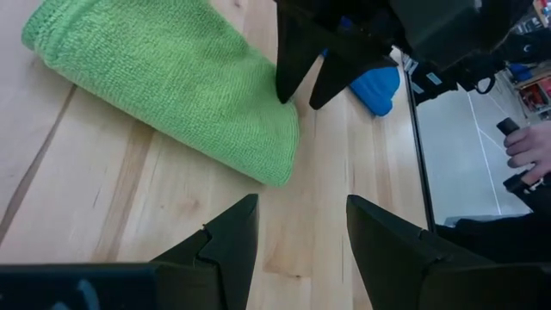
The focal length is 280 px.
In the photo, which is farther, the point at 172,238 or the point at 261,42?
the point at 261,42

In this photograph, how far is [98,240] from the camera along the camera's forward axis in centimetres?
13.4

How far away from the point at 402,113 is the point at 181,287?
0.397 meters

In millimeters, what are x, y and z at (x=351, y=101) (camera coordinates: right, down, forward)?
(83, -63, 313)

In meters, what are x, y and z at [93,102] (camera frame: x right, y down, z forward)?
(-0.101, -0.030, 0.151)

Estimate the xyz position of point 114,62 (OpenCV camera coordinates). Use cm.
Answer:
(-8.2, -4.8, 13.9)

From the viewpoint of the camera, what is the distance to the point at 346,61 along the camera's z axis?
0.238 metres

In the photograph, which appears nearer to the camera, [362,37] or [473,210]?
[362,37]

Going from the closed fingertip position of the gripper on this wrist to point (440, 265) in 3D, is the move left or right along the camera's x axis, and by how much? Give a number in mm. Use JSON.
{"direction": "right", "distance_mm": 23}

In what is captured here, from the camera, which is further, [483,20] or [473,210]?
[473,210]

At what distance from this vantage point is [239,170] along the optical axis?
0.183 meters

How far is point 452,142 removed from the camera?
2759 mm

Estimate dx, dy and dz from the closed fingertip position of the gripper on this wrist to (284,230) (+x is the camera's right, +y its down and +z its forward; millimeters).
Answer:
(-5, 34, 94)

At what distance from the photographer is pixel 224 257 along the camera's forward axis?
0.062 metres

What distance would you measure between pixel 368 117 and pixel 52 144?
291 millimetres

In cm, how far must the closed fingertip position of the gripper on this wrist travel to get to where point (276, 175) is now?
8.3

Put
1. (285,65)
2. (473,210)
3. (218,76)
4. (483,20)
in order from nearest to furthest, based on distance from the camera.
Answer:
(483,20)
(218,76)
(285,65)
(473,210)

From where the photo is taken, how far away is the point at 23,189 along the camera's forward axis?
0.404 ft

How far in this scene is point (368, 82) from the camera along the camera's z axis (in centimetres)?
32.8

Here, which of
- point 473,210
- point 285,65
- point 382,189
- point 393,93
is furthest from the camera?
point 473,210

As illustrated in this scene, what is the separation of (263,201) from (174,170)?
6.6cm

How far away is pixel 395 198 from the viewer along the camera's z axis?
307 millimetres

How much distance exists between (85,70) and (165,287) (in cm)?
13.7

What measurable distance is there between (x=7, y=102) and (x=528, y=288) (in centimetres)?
19.0

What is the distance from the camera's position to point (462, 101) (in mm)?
3364

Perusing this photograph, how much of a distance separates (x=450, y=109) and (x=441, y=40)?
11.196 feet

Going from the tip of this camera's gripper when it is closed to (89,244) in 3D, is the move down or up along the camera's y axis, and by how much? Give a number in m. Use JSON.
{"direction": "down", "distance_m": 0.022}
